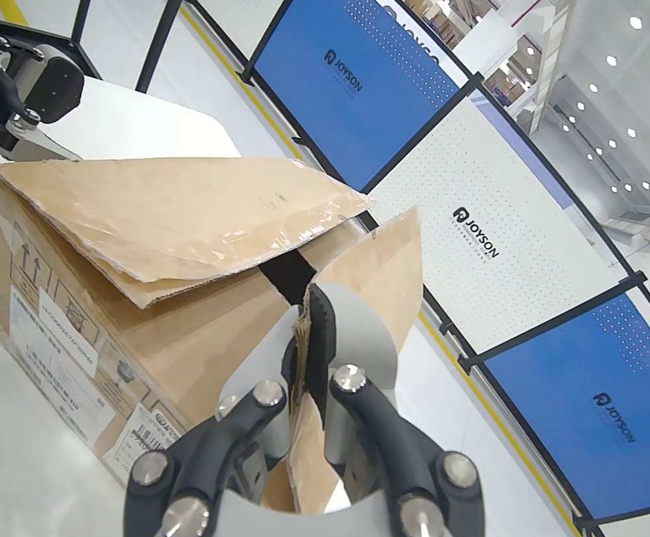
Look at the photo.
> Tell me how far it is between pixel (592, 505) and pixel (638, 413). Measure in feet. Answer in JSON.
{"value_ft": 2.5}
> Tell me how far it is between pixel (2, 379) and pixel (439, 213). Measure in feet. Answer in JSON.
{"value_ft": 7.7}
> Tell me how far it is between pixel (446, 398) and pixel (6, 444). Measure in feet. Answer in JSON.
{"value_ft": 6.3}
